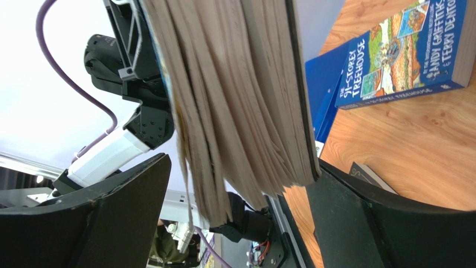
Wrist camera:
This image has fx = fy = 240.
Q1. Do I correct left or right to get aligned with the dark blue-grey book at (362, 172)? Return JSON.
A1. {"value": "right"}

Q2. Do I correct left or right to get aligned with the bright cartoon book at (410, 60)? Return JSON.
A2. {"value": "right"}

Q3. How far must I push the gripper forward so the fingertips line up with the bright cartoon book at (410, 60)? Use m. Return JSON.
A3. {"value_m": 0.188}

